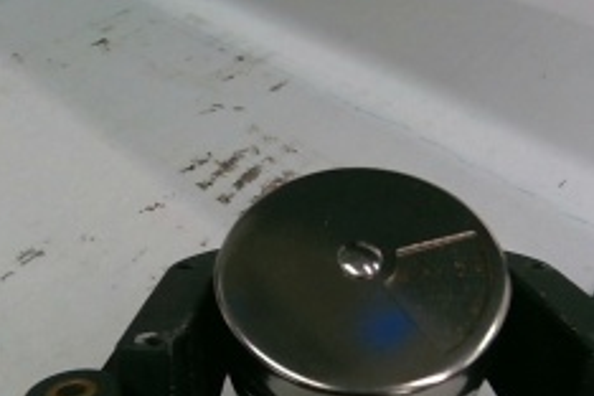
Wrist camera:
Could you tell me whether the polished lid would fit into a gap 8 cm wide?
Yep

